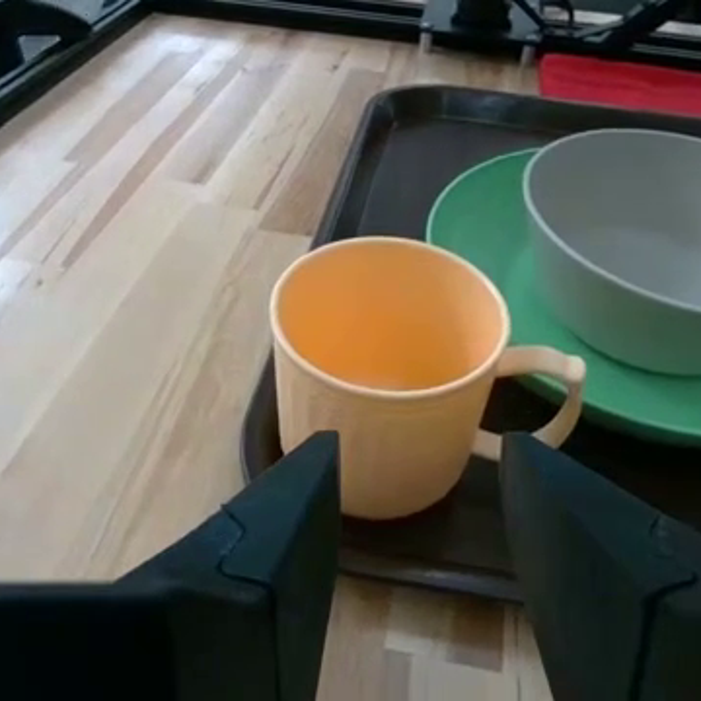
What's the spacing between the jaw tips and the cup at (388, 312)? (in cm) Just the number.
16.6
